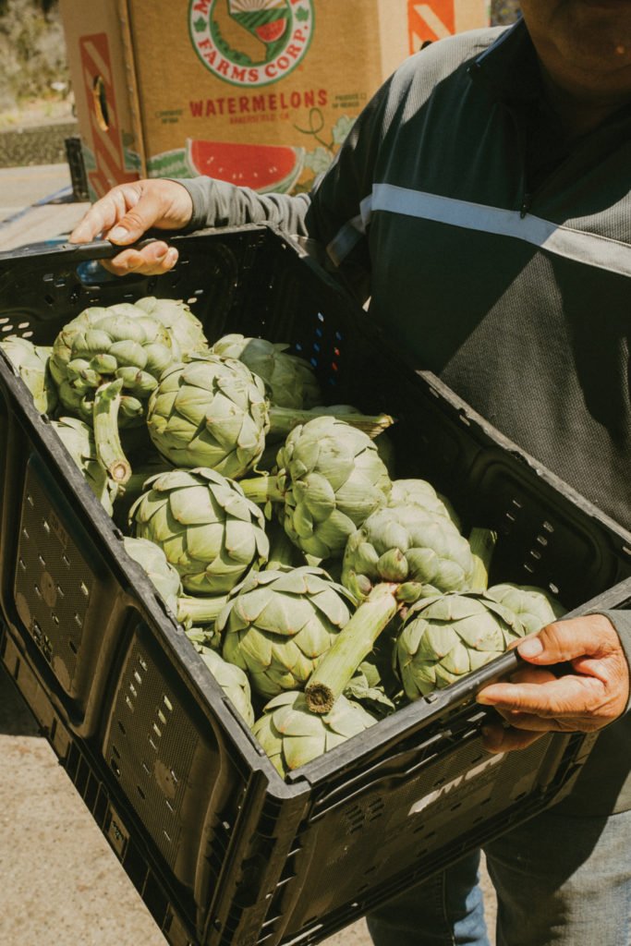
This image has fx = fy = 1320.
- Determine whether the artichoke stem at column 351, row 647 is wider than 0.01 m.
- Yes
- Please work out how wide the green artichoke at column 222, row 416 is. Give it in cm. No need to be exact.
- 9 cm
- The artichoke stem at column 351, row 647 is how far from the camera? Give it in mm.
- 960 mm
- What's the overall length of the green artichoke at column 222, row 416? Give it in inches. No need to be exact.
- 8 in
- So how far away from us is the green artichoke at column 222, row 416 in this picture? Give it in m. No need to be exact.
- 1.06 m
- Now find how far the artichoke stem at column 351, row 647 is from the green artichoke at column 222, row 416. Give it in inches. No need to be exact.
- 9 in
